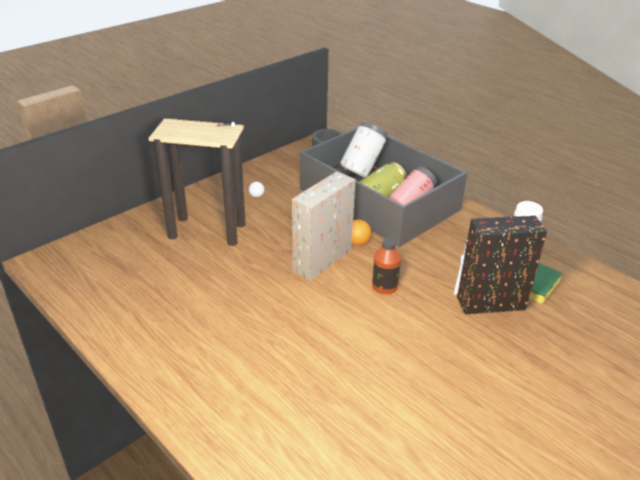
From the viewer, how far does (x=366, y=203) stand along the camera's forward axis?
5.555 ft

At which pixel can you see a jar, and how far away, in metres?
(364, 149), 1.734 metres

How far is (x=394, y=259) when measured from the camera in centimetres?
146.7

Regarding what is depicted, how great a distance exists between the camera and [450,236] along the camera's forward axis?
1.71 m

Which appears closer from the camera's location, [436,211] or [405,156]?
[436,211]

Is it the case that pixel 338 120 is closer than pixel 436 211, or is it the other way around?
pixel 436 211

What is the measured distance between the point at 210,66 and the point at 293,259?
12.542ft

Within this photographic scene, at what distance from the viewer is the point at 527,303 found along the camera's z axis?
1.47m

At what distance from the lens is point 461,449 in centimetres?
117.5

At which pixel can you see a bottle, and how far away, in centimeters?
(386,268), 147.2 centimeters

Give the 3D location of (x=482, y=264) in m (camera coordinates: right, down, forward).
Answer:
(0.343, 0.052, 1.383)

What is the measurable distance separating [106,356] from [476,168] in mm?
2894

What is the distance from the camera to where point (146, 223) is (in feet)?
5.69

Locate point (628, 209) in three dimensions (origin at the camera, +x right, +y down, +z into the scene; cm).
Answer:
(164.3, -16.2, 348.7)

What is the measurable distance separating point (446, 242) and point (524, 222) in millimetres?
331

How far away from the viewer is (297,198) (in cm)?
145.9

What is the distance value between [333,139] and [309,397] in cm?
85.9

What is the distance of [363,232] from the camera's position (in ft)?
5.36

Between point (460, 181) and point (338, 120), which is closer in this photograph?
point (460, 181)
